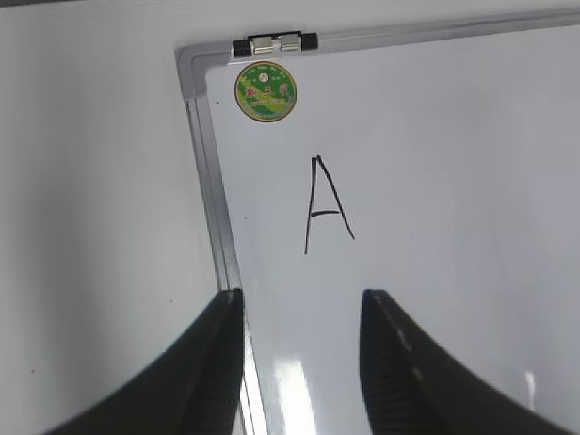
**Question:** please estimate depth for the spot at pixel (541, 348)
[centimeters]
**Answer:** 43.2 centimeters.

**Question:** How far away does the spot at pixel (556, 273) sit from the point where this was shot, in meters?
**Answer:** 0.441 meters.

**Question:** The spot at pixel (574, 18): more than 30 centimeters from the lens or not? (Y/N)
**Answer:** Y.

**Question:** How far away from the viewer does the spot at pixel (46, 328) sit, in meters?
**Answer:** 0.359 meters.

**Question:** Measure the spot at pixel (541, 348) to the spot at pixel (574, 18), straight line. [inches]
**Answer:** 13.0 inches.

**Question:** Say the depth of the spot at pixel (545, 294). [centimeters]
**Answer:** 43.7 centimeters.

